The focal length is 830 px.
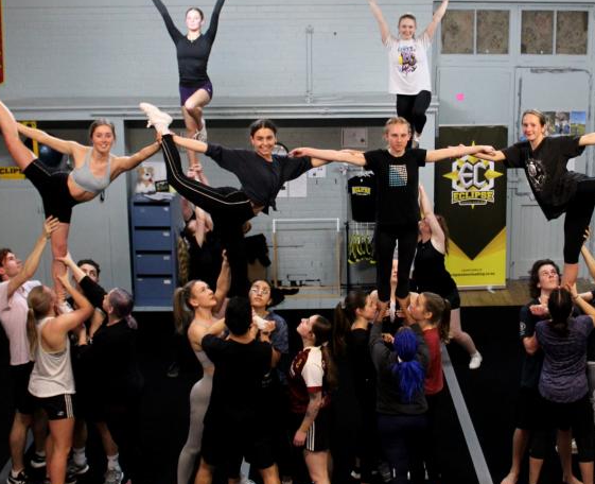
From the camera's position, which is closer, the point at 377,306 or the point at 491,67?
the point at 377,306

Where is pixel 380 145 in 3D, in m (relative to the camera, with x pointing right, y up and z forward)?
(1.12, 1.30, 11.20)

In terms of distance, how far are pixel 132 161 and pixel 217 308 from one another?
1.20m

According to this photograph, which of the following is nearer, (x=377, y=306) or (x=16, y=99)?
(x=377, y=306)

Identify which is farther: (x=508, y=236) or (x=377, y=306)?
(x=508, y=236)

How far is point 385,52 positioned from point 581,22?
2718mm

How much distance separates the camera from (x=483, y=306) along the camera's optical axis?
10.4 metres

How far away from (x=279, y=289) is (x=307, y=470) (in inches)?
185

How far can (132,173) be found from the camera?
35.9ft

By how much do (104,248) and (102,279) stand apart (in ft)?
1.35

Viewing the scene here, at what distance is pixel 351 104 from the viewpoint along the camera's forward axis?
10.1 m

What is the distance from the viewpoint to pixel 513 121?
1131 centimetres

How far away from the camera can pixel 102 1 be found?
1084 centimetres

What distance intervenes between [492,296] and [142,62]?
5557 millimetres

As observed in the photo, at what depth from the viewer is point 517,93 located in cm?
1123

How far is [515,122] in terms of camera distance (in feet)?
37.1

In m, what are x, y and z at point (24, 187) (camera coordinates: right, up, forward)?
(-3.52, 0.71, 10.67)

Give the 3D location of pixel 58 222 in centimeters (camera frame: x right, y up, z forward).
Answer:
(-144, 12, 497)

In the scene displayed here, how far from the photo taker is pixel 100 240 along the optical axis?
10.5 meters

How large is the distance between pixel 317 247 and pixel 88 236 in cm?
306

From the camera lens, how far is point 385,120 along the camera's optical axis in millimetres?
10581
